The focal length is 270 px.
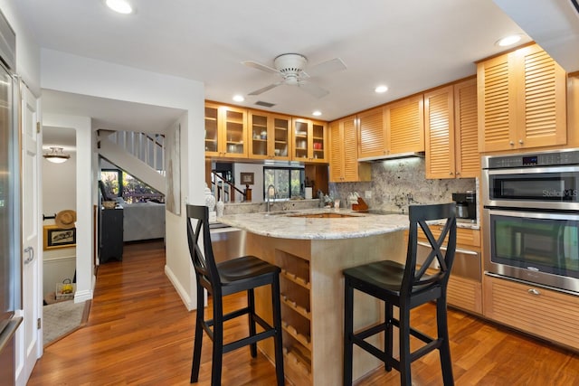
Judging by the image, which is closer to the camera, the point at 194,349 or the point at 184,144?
the point at 194,349

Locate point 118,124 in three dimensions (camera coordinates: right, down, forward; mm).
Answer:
(-2129, -858, 3393)

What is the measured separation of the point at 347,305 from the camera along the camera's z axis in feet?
5.27

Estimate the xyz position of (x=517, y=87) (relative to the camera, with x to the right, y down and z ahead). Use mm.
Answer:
(1864, -864, 2217)

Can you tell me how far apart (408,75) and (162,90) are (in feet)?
8.14

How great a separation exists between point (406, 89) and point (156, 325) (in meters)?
3.63

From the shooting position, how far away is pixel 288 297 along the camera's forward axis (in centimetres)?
190

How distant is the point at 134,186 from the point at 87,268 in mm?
5540

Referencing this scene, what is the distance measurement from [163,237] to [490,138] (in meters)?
6.47

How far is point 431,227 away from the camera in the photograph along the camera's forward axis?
302 centimetres

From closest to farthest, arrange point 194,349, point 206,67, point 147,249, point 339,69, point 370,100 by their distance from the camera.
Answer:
point 194,349 < point 339,69 < point 206,67 < point 370,100 < point 147,249

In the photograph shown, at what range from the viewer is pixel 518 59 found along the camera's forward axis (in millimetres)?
2209

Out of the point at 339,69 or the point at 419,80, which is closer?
the point at 339,69

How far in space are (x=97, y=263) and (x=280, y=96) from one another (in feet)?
12.9

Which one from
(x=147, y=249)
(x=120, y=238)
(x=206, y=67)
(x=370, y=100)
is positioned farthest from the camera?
(x=147, y=249)

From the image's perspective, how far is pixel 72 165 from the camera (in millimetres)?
4707

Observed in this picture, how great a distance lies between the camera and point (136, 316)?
2682 mm

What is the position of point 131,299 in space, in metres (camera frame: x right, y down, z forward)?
(-1.80, 1.21, 3.09)

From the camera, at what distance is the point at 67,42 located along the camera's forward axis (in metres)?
2.10

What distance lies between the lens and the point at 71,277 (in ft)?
14.5

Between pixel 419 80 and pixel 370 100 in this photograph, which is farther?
pixel 370 100

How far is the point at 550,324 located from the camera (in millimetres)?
2076

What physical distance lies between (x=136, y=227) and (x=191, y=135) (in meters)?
4.34
